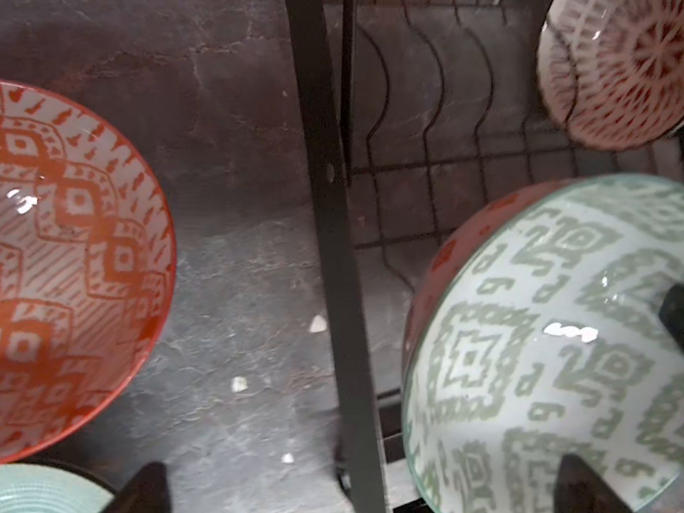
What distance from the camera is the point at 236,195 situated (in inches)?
10.41

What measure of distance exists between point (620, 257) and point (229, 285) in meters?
0.179

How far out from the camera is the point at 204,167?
25.9 cm

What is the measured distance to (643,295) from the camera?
7.05 inches

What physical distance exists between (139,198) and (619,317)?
0.189m

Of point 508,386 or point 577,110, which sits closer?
point 508,386

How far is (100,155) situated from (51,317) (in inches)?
2.64

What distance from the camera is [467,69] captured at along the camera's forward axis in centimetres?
31.3

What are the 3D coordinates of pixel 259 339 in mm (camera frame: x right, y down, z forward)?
(-42, 39, 264)

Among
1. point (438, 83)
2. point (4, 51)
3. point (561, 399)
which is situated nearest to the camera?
point (561, 399)

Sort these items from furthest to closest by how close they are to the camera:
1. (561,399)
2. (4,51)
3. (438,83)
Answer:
1. (438,83)
2. (4,51)
3. (561,399)

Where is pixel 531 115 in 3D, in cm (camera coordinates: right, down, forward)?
(12.9, -9.0, 32.7)

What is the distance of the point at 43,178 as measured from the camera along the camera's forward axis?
0.207m

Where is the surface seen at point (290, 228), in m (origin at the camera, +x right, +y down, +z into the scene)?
(-0.028, -0.015, 0.273)

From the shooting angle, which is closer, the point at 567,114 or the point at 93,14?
the point at 93,14

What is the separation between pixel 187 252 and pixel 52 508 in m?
0.111

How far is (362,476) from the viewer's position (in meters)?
0.226

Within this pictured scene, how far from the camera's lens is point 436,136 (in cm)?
30.4

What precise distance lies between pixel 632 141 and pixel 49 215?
30.0cm

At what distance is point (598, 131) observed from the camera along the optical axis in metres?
0.300

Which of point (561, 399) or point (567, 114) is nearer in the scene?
point (561, 399)

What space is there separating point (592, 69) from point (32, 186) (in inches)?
12.88

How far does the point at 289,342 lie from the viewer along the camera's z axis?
27.0 cm
